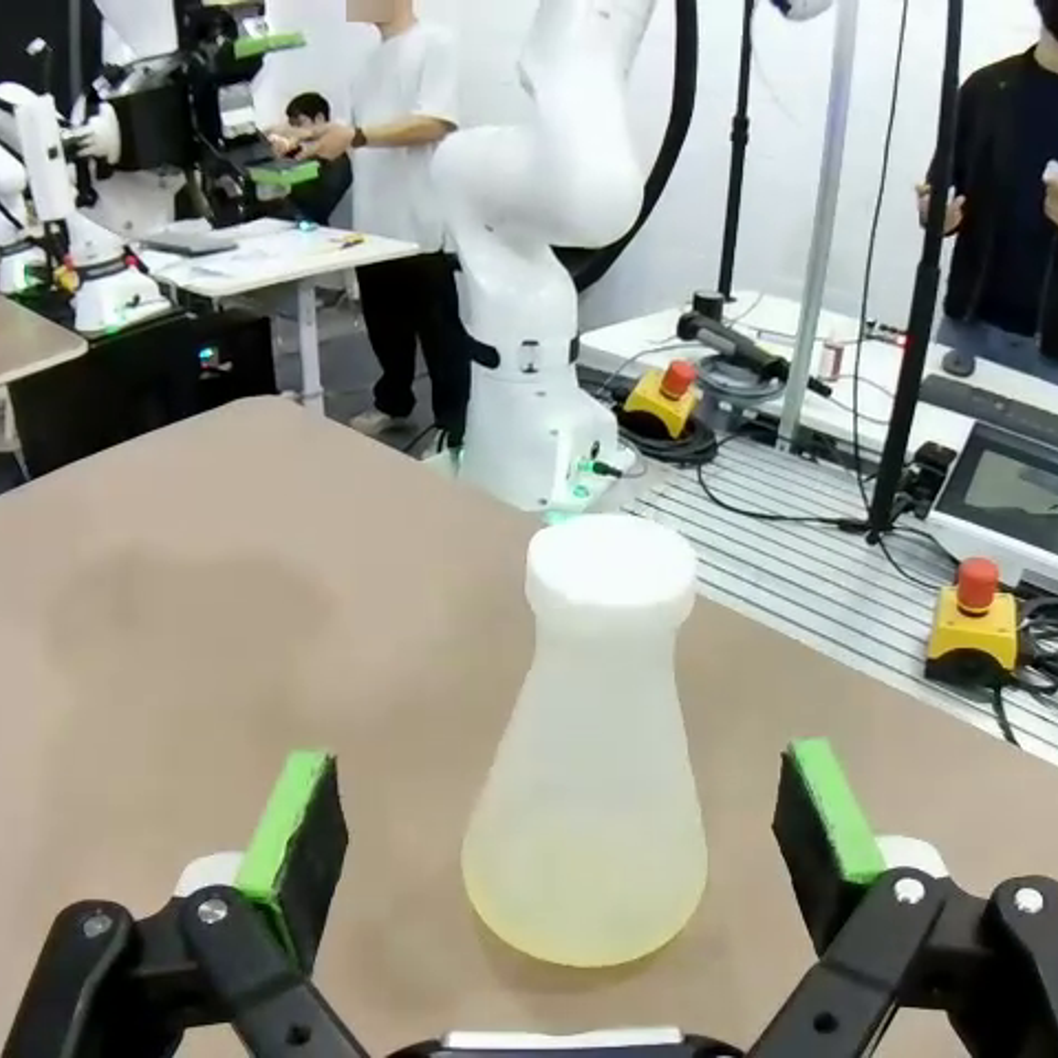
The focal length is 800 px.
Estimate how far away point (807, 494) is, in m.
0.94
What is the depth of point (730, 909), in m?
0.31
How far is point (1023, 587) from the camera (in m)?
0.75
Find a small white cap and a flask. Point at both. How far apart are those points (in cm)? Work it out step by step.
Small white cap: at (598, 567), depth: about 22.8 cm
Flask: at (583, 847), depth: about 25.3 cm
Offset in the image plane: about 9.4 cm
Depth offset = 25.3 - 22.8 = 2.5 cm
Distance = sqrt(offset in the image plane^2 + depth offset^2) = sqrt(9.4^2 + 2.5^2) = 9.7 cm
